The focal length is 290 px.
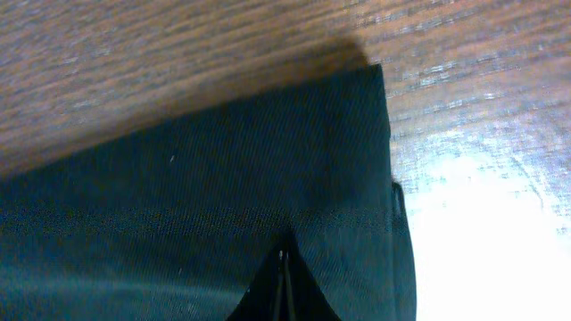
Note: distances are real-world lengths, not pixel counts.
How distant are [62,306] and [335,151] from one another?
139mm

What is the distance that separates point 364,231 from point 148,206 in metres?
0.074

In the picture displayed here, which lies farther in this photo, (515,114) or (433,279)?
(433,279)

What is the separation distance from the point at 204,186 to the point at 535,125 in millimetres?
97

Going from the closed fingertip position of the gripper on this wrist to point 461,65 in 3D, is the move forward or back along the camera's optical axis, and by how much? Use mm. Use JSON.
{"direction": "back", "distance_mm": 20}

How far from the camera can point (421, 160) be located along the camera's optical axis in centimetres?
8.4

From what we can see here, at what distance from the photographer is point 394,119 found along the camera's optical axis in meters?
0.081

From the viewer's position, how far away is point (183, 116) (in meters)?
0.090

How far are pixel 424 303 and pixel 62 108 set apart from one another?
140 mm

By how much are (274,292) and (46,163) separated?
0.095 meters

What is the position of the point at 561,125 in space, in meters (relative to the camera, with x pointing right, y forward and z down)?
(0.074, 0.076, -0.009)

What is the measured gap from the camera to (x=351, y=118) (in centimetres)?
8.1

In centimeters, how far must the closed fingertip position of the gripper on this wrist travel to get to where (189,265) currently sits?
3.7

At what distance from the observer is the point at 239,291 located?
108mm

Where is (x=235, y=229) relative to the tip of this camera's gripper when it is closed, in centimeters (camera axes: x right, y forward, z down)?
(-1.6, 0.5, -1.1)

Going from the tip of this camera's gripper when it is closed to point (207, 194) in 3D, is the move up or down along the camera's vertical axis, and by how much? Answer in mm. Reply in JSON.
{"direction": "up", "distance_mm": 23}

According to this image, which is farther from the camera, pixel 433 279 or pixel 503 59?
pixel 433 279

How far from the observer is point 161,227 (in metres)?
0.103

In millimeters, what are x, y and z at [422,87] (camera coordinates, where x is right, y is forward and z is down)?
(38, 78, -19)

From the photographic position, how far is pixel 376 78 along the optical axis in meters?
0.077

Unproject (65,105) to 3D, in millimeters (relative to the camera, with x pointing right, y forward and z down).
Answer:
(-71, 94, -18)

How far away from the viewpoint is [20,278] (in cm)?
12.1

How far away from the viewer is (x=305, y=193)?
3.58 inches

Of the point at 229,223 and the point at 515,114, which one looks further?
the point at 229,223

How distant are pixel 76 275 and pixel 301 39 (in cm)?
12.4
